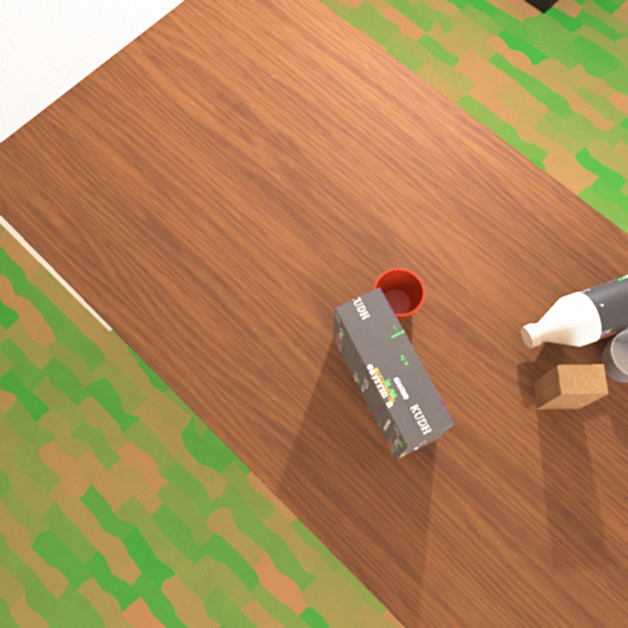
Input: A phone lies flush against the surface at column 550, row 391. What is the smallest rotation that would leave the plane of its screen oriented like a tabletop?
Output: Roughly 90 degrees
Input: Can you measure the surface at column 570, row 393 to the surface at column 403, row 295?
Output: Roughly 26.1cm
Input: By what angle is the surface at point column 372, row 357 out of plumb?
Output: Roughly 90 degrees
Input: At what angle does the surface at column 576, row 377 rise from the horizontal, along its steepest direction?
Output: Roughly 0 degrees
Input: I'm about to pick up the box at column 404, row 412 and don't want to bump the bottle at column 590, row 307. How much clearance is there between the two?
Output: Roughly 16.5cm
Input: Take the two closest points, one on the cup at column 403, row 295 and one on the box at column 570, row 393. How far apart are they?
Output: Roughly 18.2cm
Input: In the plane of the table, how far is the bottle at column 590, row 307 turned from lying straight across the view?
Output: Roughly 19 degrees
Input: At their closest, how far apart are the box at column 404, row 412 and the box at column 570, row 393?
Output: Roughly 14.2cm
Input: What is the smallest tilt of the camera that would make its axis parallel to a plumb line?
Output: Roughly 19 degrees
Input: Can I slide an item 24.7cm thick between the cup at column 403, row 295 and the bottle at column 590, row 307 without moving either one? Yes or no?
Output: No
